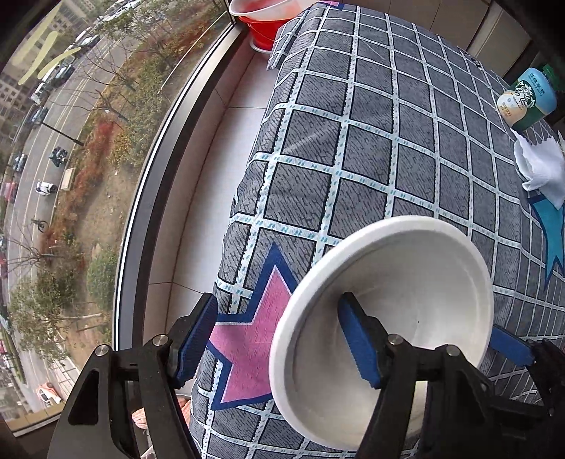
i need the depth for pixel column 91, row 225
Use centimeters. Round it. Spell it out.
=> forty-five centimetres
